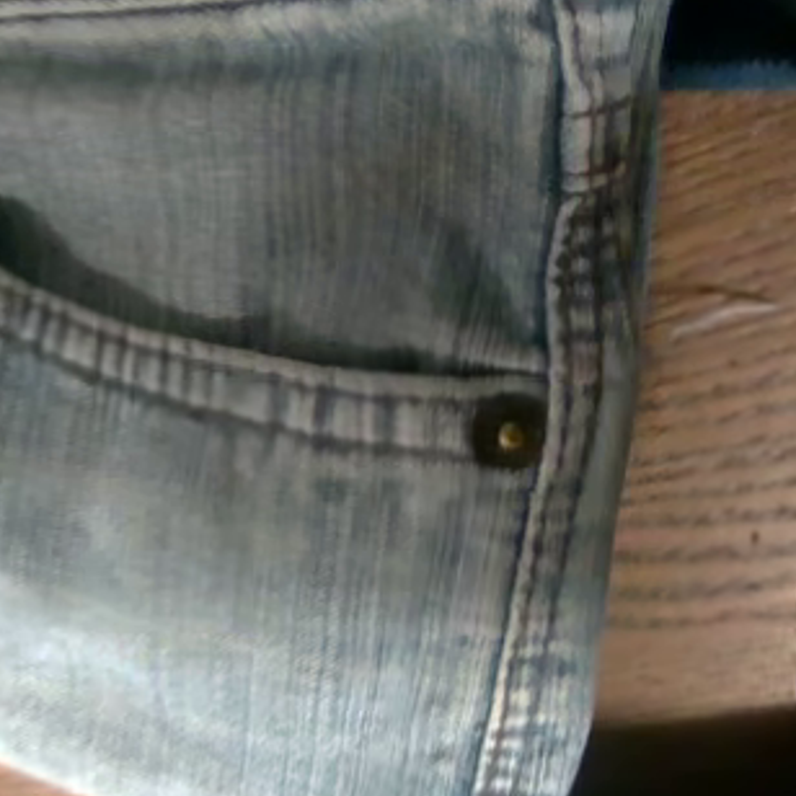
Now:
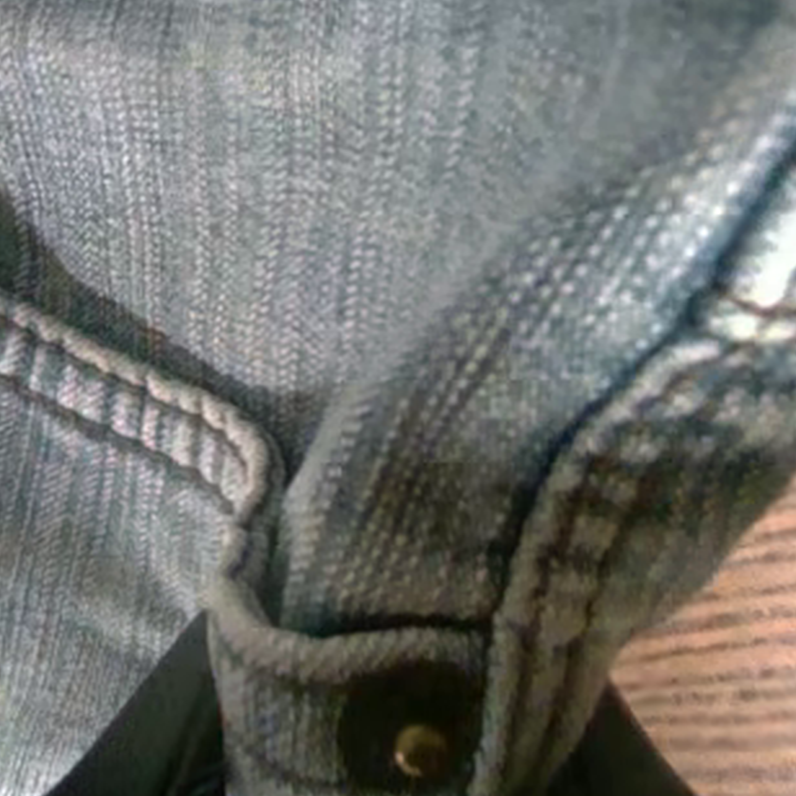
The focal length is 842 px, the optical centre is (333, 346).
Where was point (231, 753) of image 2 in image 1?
on the gripper
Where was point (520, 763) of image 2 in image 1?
on the gripper
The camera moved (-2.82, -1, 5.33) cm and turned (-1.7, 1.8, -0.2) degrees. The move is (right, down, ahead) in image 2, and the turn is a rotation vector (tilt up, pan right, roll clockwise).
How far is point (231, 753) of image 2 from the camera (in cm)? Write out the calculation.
Match in image 1: it moves with the camera, so can't triangulate
Depth: about 7.0 cm
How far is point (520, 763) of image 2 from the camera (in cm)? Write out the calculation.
Match in image 1: it moves with the camera, so can't triangulate
Depth: about 6.4 cm
